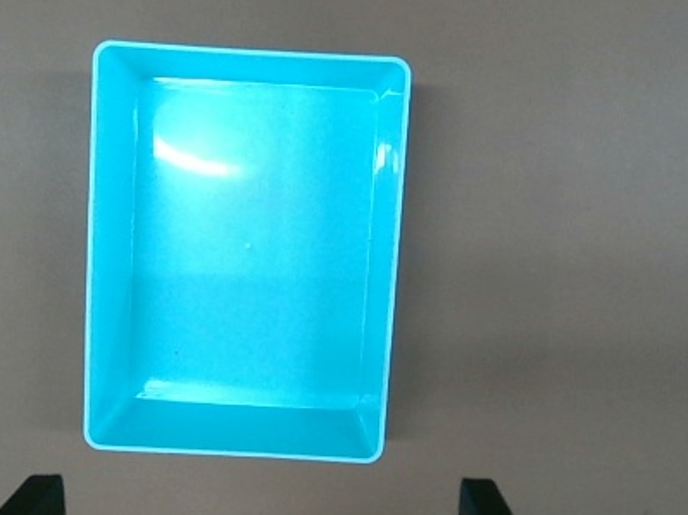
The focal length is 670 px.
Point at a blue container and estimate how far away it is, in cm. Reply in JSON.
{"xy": [250, 166], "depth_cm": 61.2}
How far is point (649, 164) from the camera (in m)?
0.619
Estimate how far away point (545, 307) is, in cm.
63.1
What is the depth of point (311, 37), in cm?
60.0
